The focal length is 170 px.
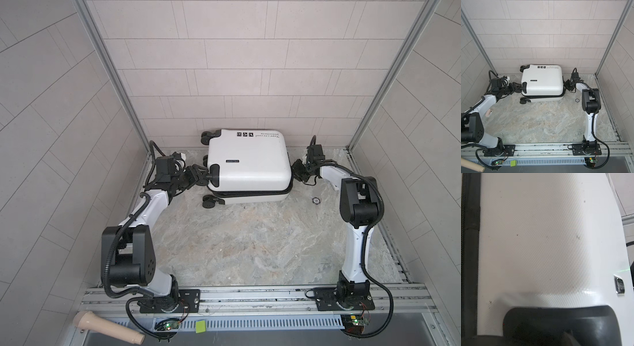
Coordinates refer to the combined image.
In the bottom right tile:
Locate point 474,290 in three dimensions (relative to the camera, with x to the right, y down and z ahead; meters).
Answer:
(-0.058, 0.024, 0.124)

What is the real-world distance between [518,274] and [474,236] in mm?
53

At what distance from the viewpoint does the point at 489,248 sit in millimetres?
124

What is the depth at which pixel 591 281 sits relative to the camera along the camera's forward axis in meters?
0.107

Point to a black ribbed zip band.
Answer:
[471,216]

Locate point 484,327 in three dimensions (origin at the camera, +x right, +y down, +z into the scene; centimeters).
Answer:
(-4.7, 4.7, 11.8)

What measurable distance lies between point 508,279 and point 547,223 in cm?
4.5

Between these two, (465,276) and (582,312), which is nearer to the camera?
(582,312)

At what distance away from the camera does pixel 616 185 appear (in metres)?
0.620

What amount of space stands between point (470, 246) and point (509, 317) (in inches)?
2.49

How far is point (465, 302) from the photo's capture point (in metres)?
0.124

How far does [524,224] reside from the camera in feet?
0.381

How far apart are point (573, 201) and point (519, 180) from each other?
1.76 inches

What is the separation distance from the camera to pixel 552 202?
0.368 feet

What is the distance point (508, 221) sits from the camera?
0.121 m

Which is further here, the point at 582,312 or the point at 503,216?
the point at 503,216

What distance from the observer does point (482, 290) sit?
0.123 m

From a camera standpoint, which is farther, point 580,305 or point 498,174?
point 498,174
